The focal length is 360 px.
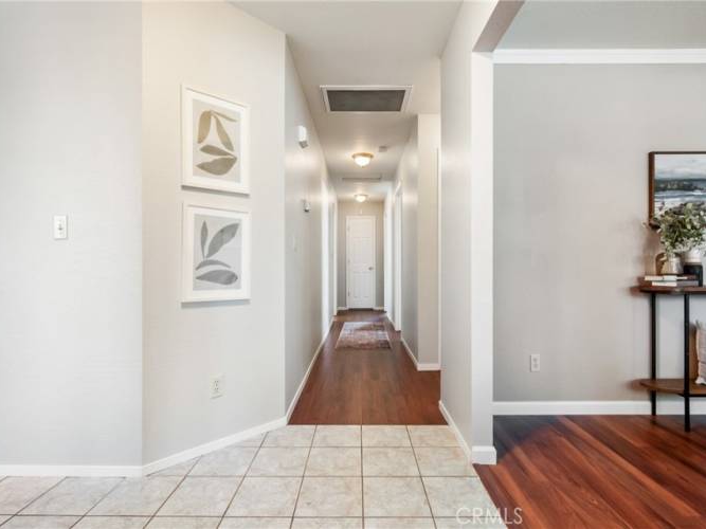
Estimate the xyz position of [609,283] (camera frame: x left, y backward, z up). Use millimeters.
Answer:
(-1819, -2536, -132)

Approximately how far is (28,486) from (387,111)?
3744 millimetres

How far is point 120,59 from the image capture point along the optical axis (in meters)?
1.81

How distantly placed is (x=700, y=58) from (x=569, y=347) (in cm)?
224

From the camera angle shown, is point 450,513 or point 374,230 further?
point 374,230

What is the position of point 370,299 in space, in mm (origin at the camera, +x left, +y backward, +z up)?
(-433, -8577, -839)

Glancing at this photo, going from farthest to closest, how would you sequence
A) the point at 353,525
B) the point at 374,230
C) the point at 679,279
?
the point at 374,230
the point at 679,279
the point at 353,525

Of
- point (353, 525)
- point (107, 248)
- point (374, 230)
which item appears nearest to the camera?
point (353, 525)

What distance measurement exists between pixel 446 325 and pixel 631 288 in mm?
1344

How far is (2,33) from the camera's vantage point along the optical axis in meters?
1.84

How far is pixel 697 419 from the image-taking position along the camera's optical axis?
2430mm

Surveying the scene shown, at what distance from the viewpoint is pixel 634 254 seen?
2533mm

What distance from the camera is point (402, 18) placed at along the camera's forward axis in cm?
229

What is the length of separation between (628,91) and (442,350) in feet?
7.47

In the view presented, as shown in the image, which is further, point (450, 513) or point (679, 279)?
point (679, 279)

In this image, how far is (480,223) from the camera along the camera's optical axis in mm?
1868

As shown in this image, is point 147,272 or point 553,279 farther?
point 553,279

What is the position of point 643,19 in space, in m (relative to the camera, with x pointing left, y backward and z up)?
(-1.80, -2.22, 1.52)

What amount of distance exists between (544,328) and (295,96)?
8.47ft

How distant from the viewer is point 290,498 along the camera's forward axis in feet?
5.32

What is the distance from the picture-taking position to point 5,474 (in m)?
1.85

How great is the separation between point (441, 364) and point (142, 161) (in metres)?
2.24

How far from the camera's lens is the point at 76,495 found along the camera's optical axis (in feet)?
5.53
